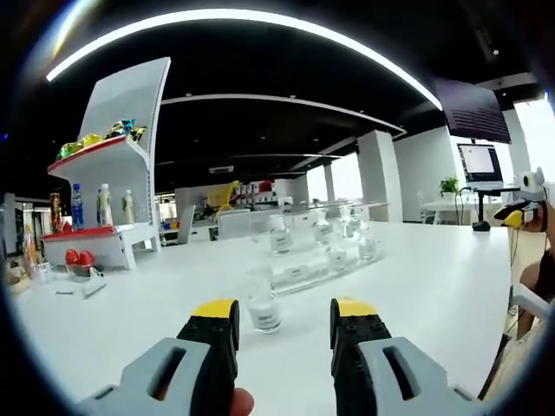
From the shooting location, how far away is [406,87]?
223.5 centimetres

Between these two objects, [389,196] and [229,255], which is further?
[389,196]

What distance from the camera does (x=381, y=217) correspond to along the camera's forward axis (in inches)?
156.84

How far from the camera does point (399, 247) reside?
503mm

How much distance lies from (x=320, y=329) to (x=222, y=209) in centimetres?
254.7

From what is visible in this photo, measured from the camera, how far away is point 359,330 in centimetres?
5.8

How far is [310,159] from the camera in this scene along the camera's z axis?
5528mm

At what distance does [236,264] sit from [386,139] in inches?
193.32

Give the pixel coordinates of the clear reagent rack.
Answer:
[316, 261]

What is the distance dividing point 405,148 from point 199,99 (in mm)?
5303

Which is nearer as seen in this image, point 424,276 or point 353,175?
point 424,276

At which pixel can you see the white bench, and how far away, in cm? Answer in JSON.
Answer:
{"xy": [424, 277], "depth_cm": 27.5}

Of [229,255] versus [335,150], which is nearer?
[229,255]

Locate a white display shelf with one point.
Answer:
(114, 173)

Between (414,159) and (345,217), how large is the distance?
522.6 centimetres

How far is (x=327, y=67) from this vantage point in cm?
204.1

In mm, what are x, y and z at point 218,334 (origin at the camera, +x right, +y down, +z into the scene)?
(-29, 55, 65)

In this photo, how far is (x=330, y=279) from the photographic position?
374mm

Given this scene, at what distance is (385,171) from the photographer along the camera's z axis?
389.6 centimetres

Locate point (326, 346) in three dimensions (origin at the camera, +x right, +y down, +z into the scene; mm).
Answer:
(53, 165, 174)

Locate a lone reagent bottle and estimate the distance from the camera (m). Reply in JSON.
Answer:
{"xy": [262, 305], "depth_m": 0.212}
